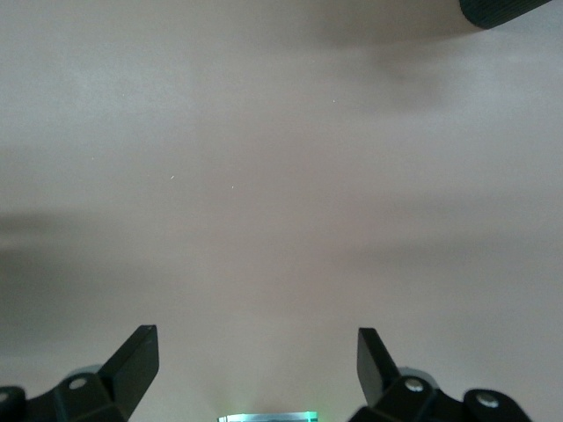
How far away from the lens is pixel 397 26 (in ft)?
1.638

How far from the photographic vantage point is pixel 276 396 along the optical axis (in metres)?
0.652

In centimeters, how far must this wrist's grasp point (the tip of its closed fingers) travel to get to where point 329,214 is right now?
41.6

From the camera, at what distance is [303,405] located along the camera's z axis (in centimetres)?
65.7

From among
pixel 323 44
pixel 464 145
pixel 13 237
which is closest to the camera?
pixel 323 44

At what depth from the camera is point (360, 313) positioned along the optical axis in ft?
1.998

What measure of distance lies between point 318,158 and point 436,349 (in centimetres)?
41.6

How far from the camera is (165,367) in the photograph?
63.8 centimetres

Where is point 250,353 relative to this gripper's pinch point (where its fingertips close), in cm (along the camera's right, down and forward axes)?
(-5.1, 20.3, 46.6)

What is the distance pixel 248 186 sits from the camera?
21.91 inches

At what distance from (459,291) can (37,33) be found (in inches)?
31.32

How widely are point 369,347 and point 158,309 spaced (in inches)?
22.02

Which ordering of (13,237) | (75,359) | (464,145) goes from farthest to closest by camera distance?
(75,359) > (13,237) > (464,145)

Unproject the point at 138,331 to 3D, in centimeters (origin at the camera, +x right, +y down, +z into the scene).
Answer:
(-6.4, 5.3, 15.0)

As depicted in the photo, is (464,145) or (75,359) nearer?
(464,145)

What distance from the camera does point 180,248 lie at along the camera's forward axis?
1.909ft

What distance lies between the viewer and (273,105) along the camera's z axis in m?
0.526

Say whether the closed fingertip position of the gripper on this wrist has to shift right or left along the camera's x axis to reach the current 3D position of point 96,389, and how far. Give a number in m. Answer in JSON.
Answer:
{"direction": "left", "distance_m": 0.051}

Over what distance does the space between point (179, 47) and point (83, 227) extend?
33.6 cm

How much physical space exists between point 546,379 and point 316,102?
26.26 inches

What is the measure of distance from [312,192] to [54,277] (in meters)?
0.478

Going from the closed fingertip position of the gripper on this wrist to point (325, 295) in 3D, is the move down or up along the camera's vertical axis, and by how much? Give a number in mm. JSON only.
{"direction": "down", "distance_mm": 88}

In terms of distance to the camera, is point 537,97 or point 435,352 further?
point 435,352

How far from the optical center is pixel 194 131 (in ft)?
1.758

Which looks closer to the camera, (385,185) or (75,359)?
(385,185)

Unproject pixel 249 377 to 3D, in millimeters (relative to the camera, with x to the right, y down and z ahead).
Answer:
(-65, 313, 642)

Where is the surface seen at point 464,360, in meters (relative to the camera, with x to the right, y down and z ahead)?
(0.337, 0.276, 0.630)
